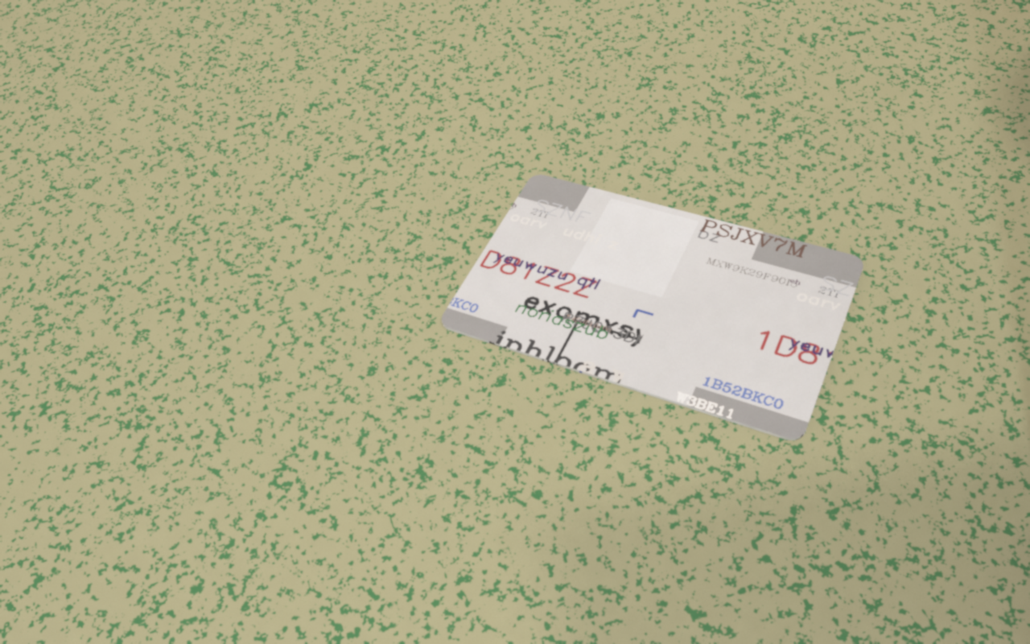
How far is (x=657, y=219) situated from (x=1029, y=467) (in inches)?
3.92

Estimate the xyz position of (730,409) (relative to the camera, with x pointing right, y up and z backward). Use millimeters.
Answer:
(46, -19, -217)

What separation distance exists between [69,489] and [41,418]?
0.023 metres

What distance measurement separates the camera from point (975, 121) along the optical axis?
264 mm

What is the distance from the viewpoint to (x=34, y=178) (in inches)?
11.31

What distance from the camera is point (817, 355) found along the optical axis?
0.223m

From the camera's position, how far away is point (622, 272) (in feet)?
0.799

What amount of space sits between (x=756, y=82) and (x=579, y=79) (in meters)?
0.049

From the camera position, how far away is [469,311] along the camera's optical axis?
0.790 feet

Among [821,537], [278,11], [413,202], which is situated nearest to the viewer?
[821,537]

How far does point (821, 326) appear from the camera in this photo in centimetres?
22.8

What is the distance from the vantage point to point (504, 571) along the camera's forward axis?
0.200 metres

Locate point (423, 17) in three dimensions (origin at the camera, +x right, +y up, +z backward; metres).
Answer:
(-0.028, 0.094, -0.316)

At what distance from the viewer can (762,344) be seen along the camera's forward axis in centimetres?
22.7

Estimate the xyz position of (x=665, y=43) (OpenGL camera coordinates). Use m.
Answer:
(0.044, 0.081, -0.297)

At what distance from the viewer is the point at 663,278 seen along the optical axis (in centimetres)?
24.1

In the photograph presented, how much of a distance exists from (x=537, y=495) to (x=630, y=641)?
0.035 meters

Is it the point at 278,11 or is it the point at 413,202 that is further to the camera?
the point at 278,11

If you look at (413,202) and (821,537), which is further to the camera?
(413,202)

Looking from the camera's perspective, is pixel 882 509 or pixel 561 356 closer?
pixel 882 509

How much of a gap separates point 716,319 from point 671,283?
15mm

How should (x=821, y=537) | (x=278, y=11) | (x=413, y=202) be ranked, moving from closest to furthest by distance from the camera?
1. (x=821, y=537)
2. (x=413, y=202)
3. (x=278, y=11)
